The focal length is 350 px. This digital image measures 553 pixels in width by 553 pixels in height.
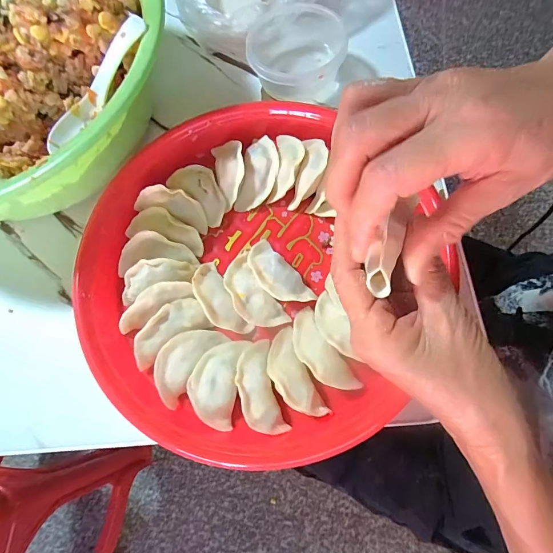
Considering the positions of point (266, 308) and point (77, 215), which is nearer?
point (266, 308)

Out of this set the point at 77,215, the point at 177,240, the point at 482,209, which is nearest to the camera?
the point at 482,209

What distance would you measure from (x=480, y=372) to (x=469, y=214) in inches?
3.17

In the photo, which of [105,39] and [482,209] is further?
[105,39]

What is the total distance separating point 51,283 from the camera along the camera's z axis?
0.338m

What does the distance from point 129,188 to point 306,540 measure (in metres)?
0.888

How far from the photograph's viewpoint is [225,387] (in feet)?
0.908

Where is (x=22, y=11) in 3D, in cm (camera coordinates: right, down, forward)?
(-20.2, -21.1, 27.7)

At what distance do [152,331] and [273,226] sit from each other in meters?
0.146

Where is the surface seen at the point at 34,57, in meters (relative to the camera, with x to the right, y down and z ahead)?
(-0.202, -0.182, 0.289)

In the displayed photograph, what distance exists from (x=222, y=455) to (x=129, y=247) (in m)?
0.194

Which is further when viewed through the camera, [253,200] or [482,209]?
[253,200]

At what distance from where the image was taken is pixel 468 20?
1.138 meters

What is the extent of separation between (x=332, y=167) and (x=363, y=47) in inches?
12.59

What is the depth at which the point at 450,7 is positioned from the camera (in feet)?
3.742

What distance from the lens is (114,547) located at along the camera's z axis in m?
0.802

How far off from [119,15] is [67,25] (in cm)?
4.6

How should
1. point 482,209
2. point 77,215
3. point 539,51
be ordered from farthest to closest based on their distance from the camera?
point 539,51, point 77,215, point 482,209

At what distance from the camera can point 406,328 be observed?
0.184m

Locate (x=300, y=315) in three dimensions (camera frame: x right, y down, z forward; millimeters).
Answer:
(20, 33, 296)

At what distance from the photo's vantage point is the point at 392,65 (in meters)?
0.384

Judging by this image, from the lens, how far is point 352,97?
0.518 feet

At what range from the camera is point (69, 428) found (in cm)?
30.2
